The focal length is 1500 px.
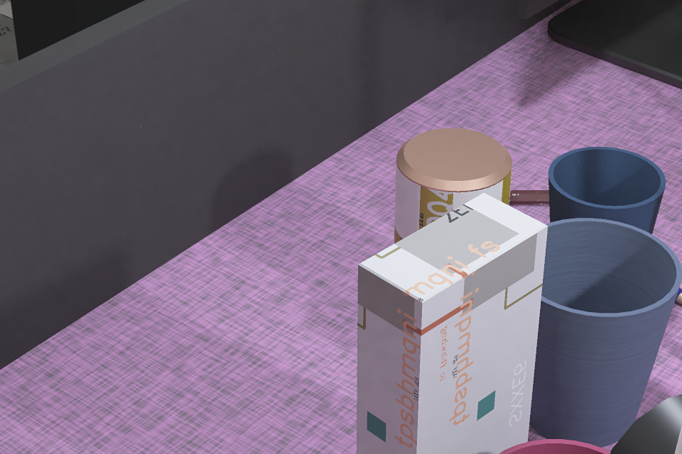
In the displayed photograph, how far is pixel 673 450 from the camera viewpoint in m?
0.556

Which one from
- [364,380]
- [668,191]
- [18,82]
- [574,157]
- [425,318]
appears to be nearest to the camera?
[425,318]

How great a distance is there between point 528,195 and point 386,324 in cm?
37.1

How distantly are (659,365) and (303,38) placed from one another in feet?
1.053

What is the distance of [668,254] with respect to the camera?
31.80 inches

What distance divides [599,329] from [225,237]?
315mm

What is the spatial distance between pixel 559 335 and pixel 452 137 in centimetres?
14.9

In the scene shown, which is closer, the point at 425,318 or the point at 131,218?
the point at 425,318

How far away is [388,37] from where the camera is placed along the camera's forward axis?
108.9cm

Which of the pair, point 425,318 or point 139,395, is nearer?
point 425,318

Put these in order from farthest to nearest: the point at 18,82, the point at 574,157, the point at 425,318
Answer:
the point at 574,157
the point at 18,82
the point at 425,318

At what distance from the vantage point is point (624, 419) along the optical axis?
0.823 m

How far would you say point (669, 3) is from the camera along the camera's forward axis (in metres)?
1.270

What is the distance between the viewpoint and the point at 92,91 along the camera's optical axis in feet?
2.832

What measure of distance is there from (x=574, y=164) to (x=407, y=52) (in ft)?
0.808

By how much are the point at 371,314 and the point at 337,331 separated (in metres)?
0.234

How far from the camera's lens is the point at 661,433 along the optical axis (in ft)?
1.847

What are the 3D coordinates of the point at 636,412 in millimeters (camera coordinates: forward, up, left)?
(835, -103, -164)

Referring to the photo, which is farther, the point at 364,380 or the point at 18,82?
the point at 18,82

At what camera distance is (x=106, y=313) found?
93.1cm

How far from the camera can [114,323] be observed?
3.029 ft

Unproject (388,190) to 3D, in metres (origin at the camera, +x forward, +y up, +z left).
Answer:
(1.048, 0.026, -0.033)

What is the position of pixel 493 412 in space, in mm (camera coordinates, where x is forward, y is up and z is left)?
(739, -91, -75)
